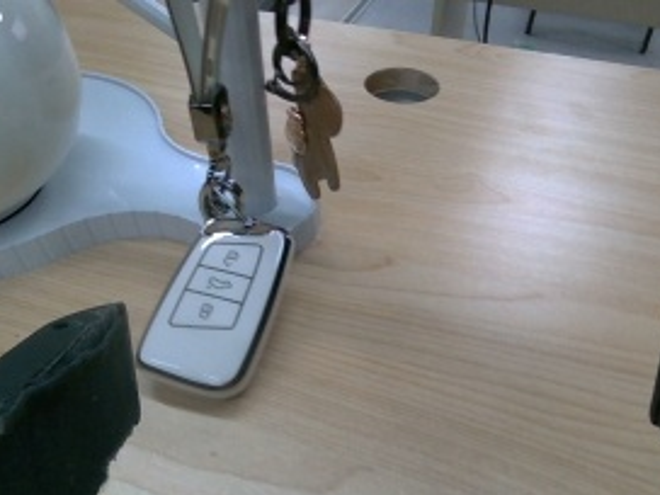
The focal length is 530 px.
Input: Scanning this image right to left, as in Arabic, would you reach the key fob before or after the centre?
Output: After
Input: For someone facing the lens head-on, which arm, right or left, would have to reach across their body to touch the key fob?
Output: Left
